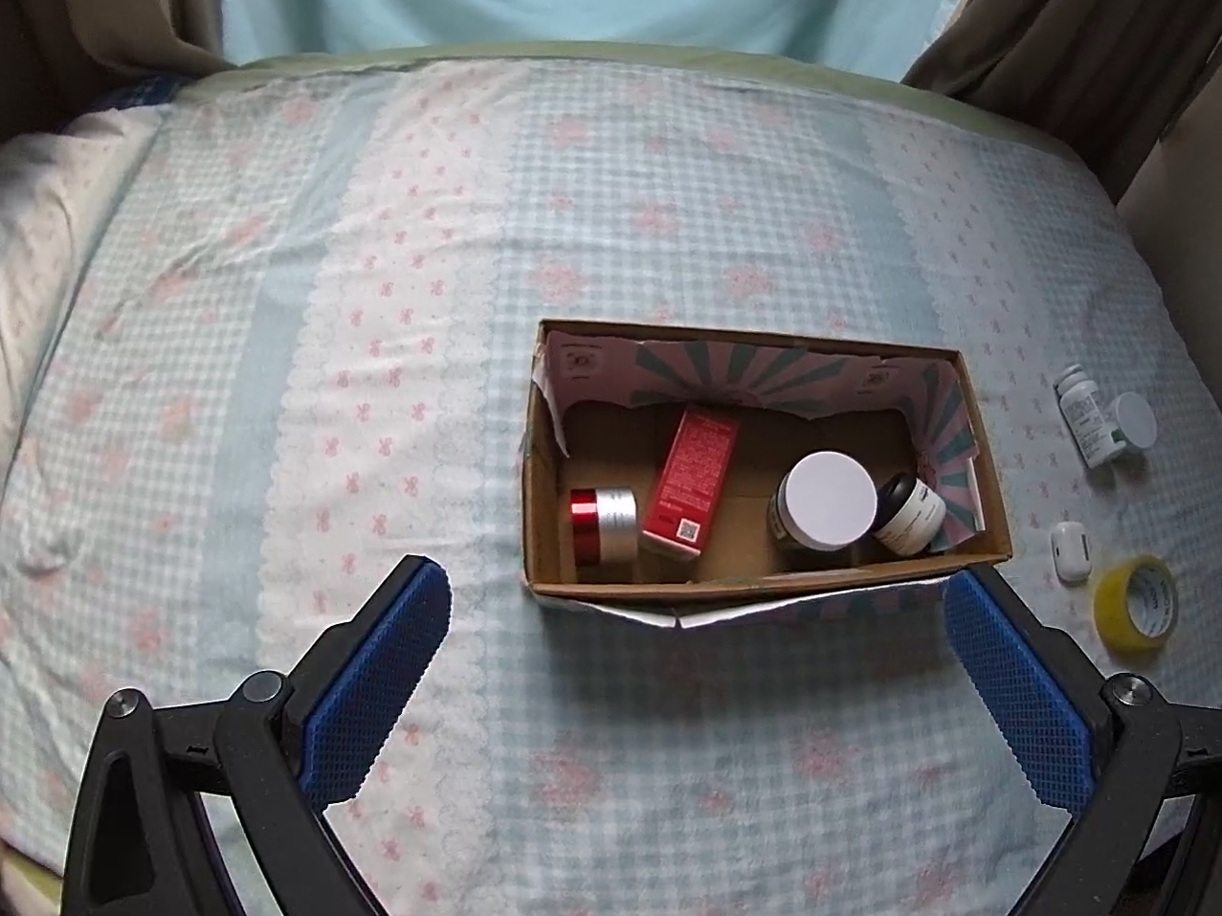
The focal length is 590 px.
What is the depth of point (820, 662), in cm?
39.0
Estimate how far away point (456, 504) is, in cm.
39.2
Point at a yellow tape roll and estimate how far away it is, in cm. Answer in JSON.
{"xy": [1127, 624], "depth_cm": 40.3}
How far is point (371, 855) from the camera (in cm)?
25.8
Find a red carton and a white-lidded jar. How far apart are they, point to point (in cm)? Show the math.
Red carton: at (686, 495), depth ≈ 38.8 cm
White-lidded jar: at (824, 503), depth ≈ 39.2 cm
Gap in the image plane ≈ 9.4 cm
Depth gap = 39.2 − 38.8 = 0.4 cm
Distance = √(gap in the image plane² + depth gap²) = √(9.4² + 0.4²) = 9.4 cm
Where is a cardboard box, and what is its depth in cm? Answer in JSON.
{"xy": [611, 391], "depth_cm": 42.9}
